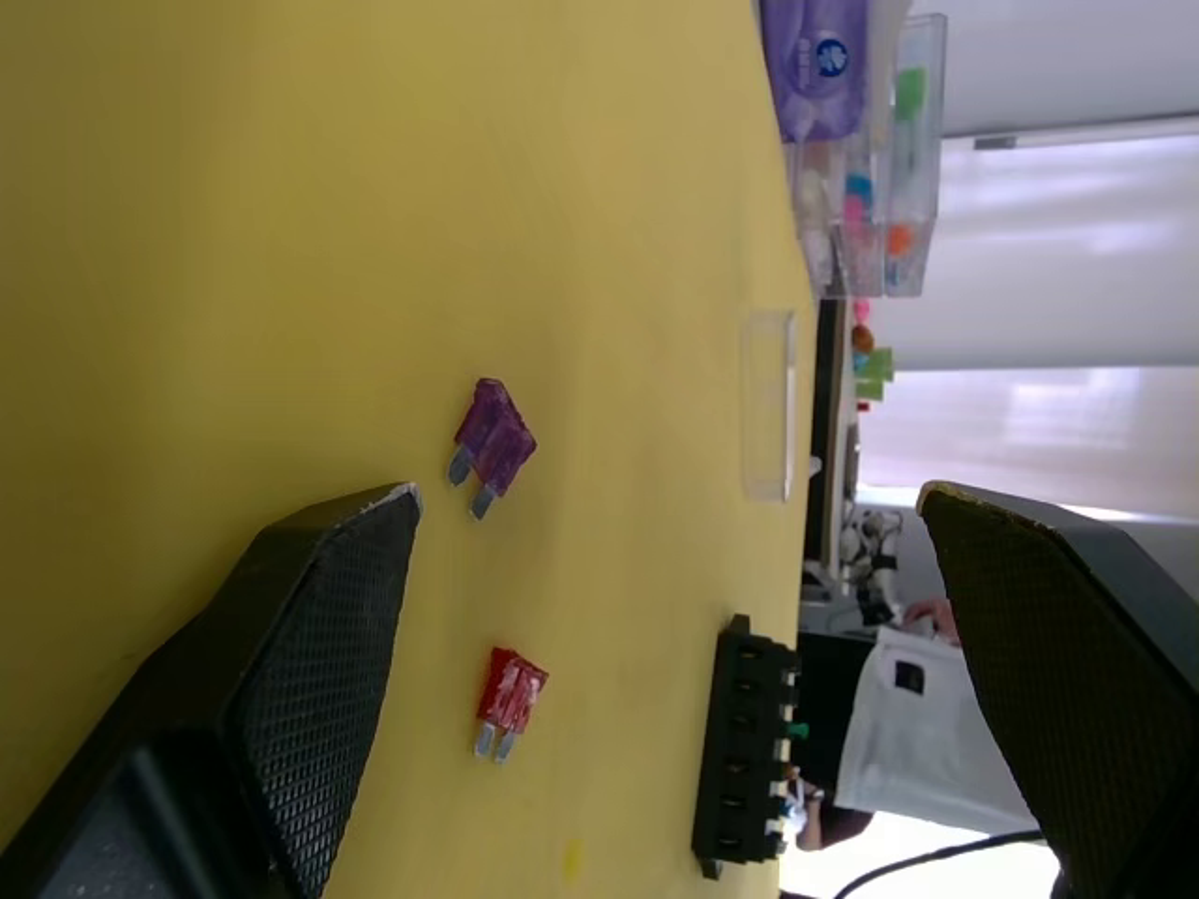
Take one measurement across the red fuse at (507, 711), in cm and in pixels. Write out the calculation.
Real span: about 1.9 cm
Edges: (496, 760), (520, 658)
Apparent span = sqrt((520 - 496)^2 + (760 - 658)^2) = 105 px
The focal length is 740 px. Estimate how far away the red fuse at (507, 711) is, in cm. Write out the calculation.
Depth = focal length * real span / apparent span = 740 * 1.9 / 105 = 13.4 cm
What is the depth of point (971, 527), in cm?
8.8
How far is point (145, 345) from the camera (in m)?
0.07
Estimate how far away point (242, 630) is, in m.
0.06
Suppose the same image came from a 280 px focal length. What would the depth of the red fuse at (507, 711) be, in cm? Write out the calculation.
Depth = focal length * real span / apparent span = 280 * 1.9 / 105 = 5.1 cm
